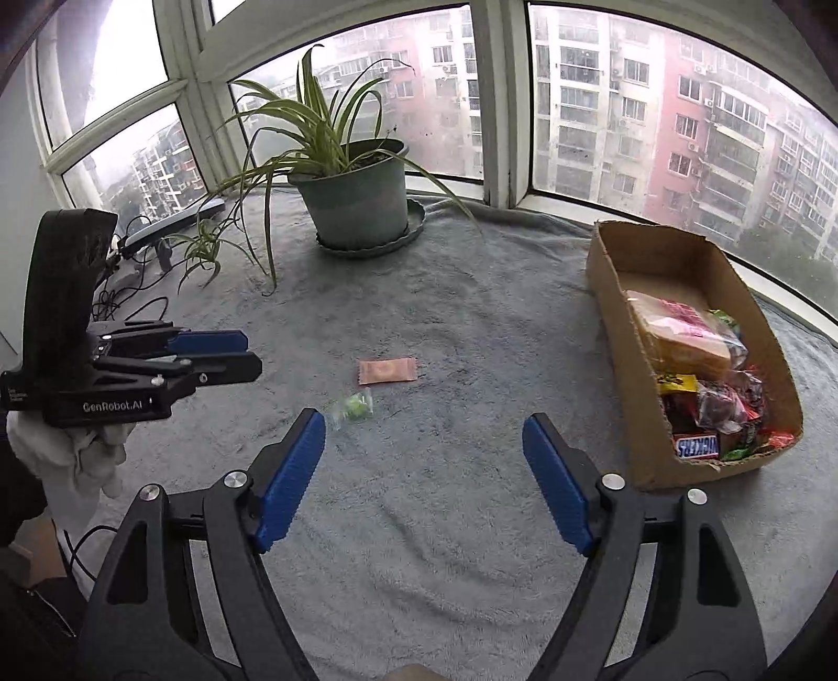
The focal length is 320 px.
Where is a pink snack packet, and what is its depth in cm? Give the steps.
Position in the image: (386, 371)
Endpoints: (358, 373), (416, 369)
Size in pixels = sqrt((416 - 358)^2 + (373 - 369)^2) = 58 px
Real size: about 5.0 cm
Distance from the camera = focal length * real size / size in pixels = 320 * 5.0 / 58 = 27.6 cm
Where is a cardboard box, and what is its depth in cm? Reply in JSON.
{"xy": [608, 294], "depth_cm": 24.8}
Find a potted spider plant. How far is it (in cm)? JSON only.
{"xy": [356, 205], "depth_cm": 33.7}
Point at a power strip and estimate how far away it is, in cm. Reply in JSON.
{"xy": [157, 236], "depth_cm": 43.1}
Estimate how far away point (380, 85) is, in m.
0.402
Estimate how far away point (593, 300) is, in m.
0.297
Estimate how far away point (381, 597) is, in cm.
15.1
